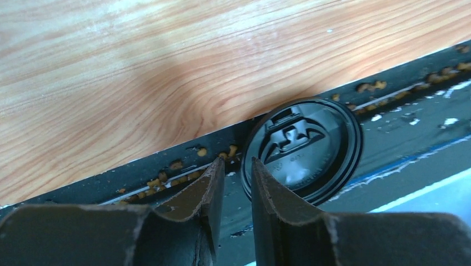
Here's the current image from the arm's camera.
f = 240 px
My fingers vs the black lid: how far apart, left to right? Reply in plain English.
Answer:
To line the gripper up with the black lid, it needs to move 4.9 cm right.
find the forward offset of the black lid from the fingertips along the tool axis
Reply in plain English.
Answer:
For the fingertips to be even with the black lid, the arm must advance 2.5 cm.
